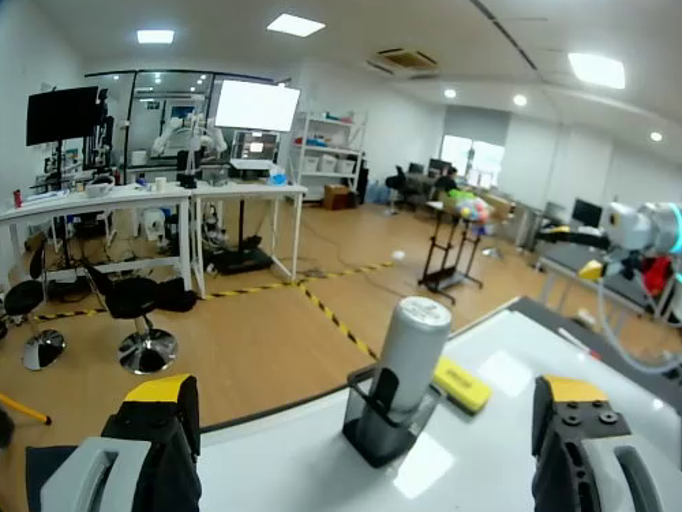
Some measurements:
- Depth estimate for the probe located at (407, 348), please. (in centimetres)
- 20.8 centimetres
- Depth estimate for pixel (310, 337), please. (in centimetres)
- 166.3 centimetres
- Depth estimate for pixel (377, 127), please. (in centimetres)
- 494.8 centimetres
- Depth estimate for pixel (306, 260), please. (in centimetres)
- 268.8 centimetres
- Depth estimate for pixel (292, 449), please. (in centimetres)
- 27.1 centimetres
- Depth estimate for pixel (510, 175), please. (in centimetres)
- 417.3 centimetres
